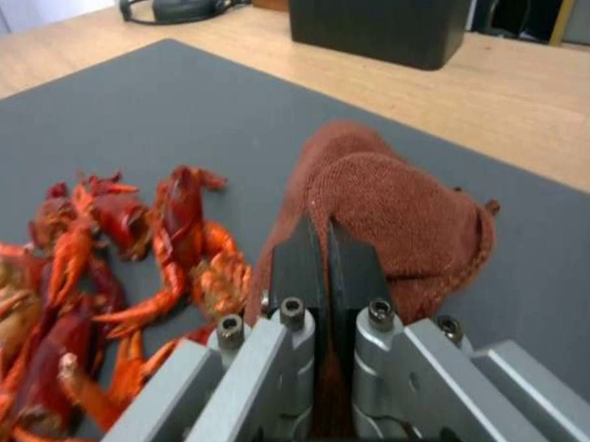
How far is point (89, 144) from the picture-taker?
38.9 centimetres

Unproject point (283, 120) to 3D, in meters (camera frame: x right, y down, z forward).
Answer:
(-0.014, -0.098, 0.407)

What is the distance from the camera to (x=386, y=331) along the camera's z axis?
86 mm

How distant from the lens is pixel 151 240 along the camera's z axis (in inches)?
10.08

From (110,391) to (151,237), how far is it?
0.327 ft

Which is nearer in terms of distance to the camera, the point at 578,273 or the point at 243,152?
the point at 578,273

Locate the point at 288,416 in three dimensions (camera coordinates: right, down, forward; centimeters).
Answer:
(-0.2, 4.2, 8.8)

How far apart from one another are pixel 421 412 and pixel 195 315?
17.0cm

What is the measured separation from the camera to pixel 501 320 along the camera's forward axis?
0.651ft

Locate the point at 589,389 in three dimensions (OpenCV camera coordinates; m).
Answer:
(0.157, 0.067, 0.169)

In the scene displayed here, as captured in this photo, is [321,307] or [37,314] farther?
[37,314]

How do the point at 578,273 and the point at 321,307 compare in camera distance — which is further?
the point at 578,273

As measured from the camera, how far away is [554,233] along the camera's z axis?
0.812 ft

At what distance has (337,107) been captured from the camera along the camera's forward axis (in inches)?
16.69

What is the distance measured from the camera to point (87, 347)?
18.9cm

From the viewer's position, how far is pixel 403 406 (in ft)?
0.264

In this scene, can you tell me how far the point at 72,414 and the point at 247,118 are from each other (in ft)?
1.027

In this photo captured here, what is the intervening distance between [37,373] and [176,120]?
309 mm

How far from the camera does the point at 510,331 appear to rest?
0.632 feet

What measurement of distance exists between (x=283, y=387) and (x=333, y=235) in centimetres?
5.3

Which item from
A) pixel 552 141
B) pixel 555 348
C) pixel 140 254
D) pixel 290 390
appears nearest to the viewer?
pixel 290 390

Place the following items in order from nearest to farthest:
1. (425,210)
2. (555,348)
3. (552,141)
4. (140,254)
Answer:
1. (425,210)
2. (555,348)
3. (140,254)
4. (552,141)

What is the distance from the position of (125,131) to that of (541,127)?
1.668ft
